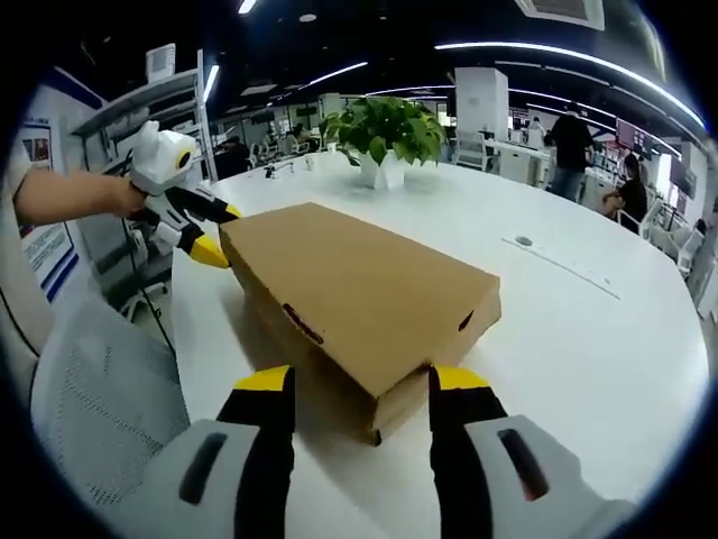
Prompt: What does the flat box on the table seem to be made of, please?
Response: Cardboard

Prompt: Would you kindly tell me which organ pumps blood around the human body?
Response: The heart

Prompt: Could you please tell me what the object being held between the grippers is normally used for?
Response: Packing or storing things

Prompt: Which has more distance from the camera: the point at x=232, y=308 or the point at x=458, y=165? Answer in a sentence.
Response: Between the point at x=232, y=308 and the point at x=458, y=165, the one that lies farther from the camera is the point at x=458, y=165.

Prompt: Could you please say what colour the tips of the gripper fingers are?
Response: Yellow

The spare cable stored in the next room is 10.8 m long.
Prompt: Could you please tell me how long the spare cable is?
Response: 10.8 m

Prompt: I'd like to know which is nearer the camera: the potted plant at x=387, y=136 or the point at x=208, y=137. Answer in a sentence.
Response: Of the potted plant at x=387, y=136 and the point at x=208, y=137, nearest the camera position is the potted plant at x=387, y=136.

